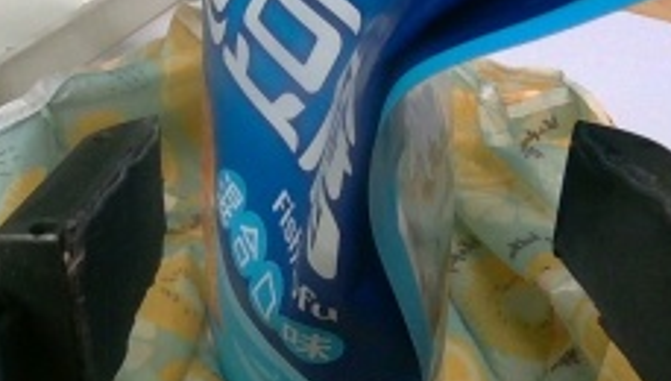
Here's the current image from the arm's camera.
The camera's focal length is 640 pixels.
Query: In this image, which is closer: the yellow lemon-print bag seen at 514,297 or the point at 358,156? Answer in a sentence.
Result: Of the yellow lemon-print bag seen at 514,297 and the point at 358,156, the shallower in depth is the point at 358,156.
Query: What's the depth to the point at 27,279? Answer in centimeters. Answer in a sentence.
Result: Measured from the camera, the point at 27,279 is 6.9 centimeters away.
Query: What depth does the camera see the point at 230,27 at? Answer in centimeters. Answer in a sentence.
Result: Along the camera's viewing axis, the point at 230,27 is 13.7 centimeters out.
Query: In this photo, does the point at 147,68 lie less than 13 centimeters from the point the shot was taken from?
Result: no
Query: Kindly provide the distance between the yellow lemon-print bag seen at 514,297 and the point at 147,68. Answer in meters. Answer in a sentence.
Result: The vector from the yellow lemon-print bag seen at 514,297 to the point at 147,68 has a length of 0.165 meters.
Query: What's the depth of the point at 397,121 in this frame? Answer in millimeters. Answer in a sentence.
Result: The range from the camera to the point at 397,121 is 93 millimeters.
